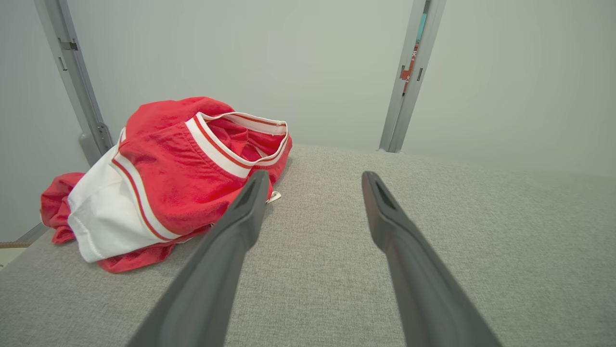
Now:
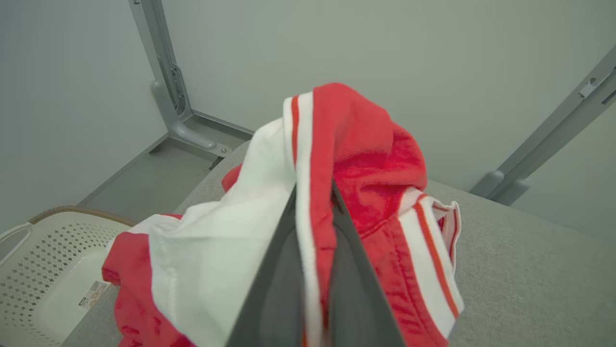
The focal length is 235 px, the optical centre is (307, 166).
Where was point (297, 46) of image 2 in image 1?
[205, 84]
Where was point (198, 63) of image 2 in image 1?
[123, 114]
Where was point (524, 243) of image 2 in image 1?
[366, 154]
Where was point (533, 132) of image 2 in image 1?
[384, 110]
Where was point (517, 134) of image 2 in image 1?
[375, 115]
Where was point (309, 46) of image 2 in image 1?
[214, 82]
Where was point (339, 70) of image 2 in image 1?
[240, 96]
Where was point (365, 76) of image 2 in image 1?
[260, 96]
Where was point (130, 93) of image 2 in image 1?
[58, 141]
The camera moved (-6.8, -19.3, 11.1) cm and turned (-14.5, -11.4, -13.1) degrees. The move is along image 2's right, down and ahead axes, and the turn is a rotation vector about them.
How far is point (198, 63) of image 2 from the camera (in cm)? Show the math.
Match in image 1: (123, 114)
Lens distortion: small
With the camera's turn undone = (123, 114) rotated by (14.5, 11.4, 13.1) degrees = (196, 21)
Disparity in y = 21 - 63 = -42 px
Pixels from centre = 21 - 166 = -145 px
Depth = (focal length * move down - pixels from centre * move ahead) / disparity = (235 * (-19.3) - (-145) * 11.1) / (-42) = (-4535.5 - (-1609.5)) / (-42) = -2926 / (-42) = 69.7 cm
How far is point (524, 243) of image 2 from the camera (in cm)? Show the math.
Match in image 1: (366, 154)
Lens distortion: too large to triangulate
Depth by eye ~ 29.0 cm
